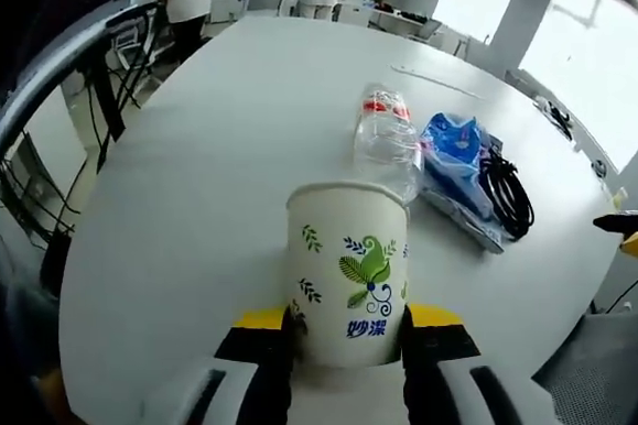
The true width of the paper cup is 5.5 centimeters.
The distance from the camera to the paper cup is 9.1 centimeters.
